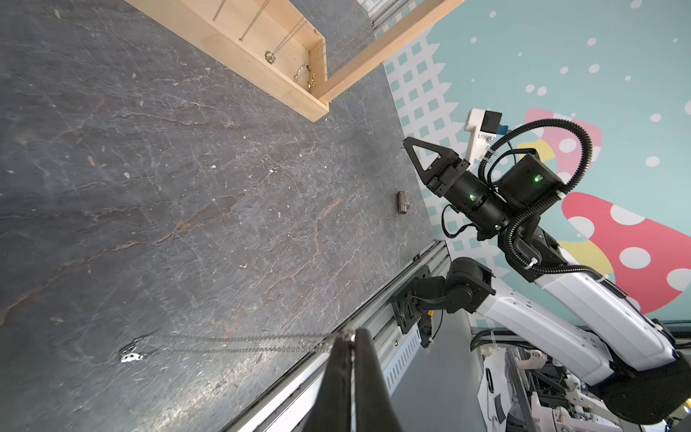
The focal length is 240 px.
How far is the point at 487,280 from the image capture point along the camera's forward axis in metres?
0.457

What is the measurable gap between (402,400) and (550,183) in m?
0.386

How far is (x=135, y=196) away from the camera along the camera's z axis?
0.198m

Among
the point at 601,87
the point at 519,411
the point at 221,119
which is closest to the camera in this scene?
the point at 221,119

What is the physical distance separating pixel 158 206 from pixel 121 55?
0.132 meters

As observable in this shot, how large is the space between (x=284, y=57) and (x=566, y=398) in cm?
153.8

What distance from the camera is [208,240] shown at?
233 millimetres

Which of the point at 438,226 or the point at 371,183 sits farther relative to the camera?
the point at 438,226

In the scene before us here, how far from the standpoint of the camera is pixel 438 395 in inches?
19.68

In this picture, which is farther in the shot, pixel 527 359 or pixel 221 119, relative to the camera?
pixel 527 359

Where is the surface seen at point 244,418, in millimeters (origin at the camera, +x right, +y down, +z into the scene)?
(-95, 178, 219)

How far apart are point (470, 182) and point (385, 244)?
7.56 inches

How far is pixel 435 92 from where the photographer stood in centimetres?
75.9

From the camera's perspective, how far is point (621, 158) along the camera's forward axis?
1.783ft

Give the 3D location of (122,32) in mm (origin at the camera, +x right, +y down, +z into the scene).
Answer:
(-208, -152, 220)

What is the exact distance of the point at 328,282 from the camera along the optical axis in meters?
0.341

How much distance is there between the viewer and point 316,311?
311mm
